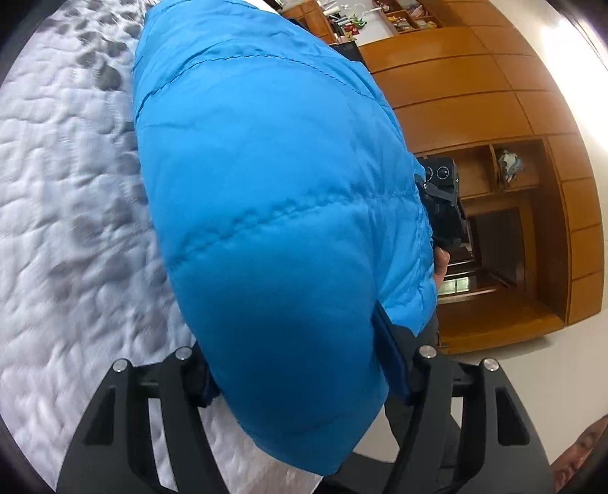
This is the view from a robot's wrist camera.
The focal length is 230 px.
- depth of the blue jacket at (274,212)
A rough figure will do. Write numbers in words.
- Seven centimetres
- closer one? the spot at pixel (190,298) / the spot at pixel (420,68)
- The spot at pixel (190,298)
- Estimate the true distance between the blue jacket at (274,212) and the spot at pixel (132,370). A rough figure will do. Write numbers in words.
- Eight centimetres
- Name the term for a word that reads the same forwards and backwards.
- Palindrome
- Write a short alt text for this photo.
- A black gripper holds a puffy blue item above a pale, textured surface in a room with wooden cabinets.
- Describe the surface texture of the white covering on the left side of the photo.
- Bumpy and quilted-looking
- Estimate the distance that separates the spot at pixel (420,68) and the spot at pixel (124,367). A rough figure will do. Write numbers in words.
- One hundred ninety-six centimetres
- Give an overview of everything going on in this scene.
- A black two-jawed gripper is at a puffy, bright blue padded item lying over a pale, textured surface. To the right are brown wooden cabinets with open shelves, and a hand is visible by a black device. Part of a person's face shows in the bottom right corner.
